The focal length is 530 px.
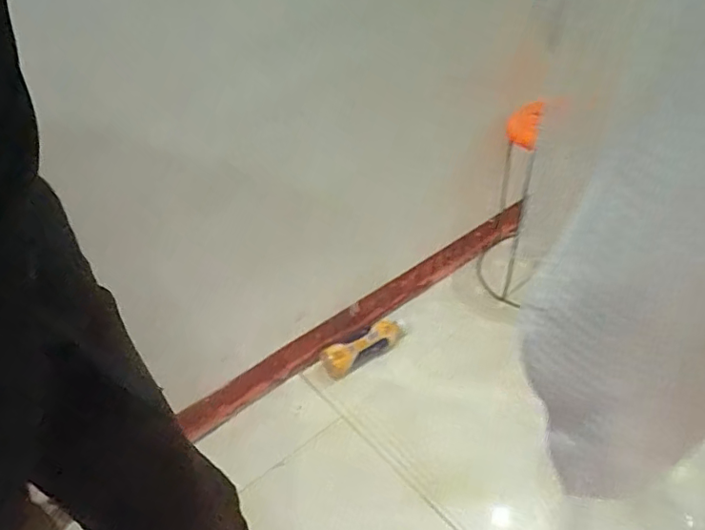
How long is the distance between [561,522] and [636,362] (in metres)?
0.79

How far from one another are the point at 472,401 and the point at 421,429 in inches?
4.90

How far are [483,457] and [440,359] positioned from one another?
10.22 inches

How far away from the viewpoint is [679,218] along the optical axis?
0.761 ft

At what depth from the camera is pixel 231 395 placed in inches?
44.91

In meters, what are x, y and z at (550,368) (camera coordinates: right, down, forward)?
(0.112, 0.059, 0.303)

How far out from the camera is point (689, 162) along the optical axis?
0.22 m

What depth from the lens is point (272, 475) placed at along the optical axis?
101.4 cm

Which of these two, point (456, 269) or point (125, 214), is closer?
point (125, 214)

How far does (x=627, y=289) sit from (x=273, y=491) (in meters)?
0.87

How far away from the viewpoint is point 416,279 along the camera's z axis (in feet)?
4.66

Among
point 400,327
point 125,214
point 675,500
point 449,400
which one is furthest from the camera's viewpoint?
point 400,327

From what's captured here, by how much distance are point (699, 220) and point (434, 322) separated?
3.601 feet

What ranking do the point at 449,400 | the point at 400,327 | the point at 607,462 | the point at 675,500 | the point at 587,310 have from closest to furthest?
the point at 587,310, the point at 607,462, the point at 675,500, the point at 449,400, the point at 400,327

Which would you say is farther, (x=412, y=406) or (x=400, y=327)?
(x=400, y=327)

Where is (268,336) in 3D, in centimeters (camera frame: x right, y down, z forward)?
(-17.1, 14.6, 108.1)

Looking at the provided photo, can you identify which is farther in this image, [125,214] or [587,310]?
[125,214]

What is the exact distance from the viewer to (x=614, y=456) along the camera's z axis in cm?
30.7

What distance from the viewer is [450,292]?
4.853 ft

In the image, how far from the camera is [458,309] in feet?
4.32

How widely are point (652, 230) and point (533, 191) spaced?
1.23 meters

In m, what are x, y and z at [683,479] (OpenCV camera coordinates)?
(0.571, 0.371, 0.919)

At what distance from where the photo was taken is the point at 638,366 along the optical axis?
27.2cm
